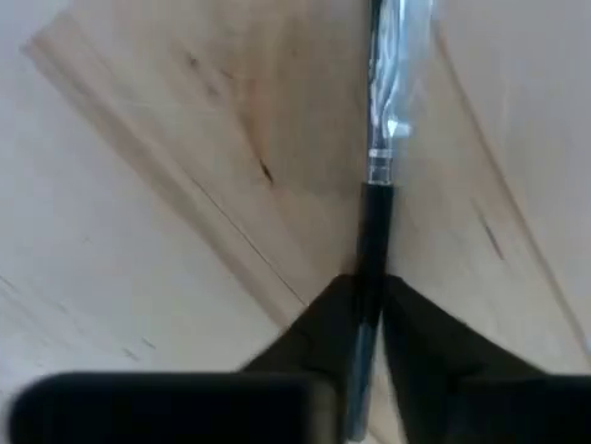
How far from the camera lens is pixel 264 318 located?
0.101 metres

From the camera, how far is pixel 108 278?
3.85 inches

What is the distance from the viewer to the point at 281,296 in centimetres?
9.8

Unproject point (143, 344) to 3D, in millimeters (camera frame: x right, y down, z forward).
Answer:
(-39, 31, 105)

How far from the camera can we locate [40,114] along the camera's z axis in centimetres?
8.3

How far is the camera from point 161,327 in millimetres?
103

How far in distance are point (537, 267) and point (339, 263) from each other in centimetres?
4.8

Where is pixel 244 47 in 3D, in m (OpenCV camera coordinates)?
(-0.009, -0.033, 0.076)

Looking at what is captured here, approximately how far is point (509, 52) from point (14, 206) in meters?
0.108

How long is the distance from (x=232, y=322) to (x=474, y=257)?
0.202 ft

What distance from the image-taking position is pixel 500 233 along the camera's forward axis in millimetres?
89

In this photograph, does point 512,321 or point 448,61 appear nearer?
point 448,61

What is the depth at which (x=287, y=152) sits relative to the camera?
0.084 metres

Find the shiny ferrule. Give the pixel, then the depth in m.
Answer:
(387, 123), 0.079 m

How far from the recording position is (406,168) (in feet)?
0.271

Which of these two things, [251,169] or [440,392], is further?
[251,169]

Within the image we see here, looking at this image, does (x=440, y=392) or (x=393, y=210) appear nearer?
(x=440, y=392)

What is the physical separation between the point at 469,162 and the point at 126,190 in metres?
0.074
